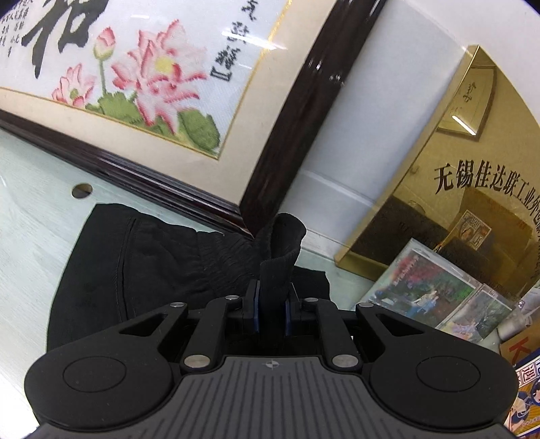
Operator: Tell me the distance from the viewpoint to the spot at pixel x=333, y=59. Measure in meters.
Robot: 0.226 meters.
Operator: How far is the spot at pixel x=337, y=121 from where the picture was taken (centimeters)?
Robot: 32.0 centimeters.
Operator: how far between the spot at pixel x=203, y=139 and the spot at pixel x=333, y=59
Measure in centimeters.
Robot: 18.4 centimeters.
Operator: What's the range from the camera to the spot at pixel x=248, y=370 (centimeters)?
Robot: 5.8 centimeters.
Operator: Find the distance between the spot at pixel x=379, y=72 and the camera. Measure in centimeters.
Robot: 26.0 centimeters.
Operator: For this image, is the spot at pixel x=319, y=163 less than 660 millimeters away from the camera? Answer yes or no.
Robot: Yes.
